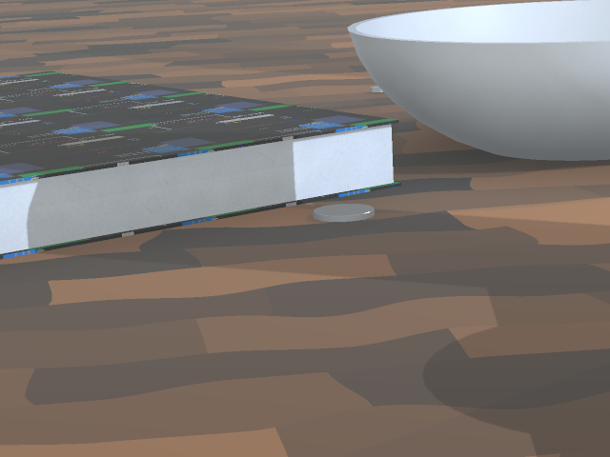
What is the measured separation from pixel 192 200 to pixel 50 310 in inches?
4.02

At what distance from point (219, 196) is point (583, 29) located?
0.229 metres

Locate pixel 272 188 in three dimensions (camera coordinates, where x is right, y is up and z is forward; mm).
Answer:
(-10, 12, 507)

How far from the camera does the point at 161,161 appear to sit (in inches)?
19.02

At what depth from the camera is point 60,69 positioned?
3.065 feet

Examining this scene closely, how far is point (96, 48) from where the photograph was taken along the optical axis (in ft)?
3.435

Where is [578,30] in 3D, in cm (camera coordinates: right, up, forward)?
(10.9, 7.9, 66.6)

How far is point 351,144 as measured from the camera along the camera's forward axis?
523 mm

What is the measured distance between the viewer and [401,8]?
49.05 inches

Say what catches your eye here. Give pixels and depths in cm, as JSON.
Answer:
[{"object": "coin", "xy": [343, 212], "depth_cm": 48.6}]

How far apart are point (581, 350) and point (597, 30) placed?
1.126ft

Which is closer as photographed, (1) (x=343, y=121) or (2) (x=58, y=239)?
(2) (x=58, y=239)

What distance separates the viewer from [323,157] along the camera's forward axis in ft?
1.697

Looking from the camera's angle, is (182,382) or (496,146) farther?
(496,146)

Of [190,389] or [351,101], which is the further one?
[351,101]

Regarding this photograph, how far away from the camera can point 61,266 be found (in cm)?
44.4

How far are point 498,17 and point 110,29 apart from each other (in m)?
0.556

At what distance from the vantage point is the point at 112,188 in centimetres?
47.5
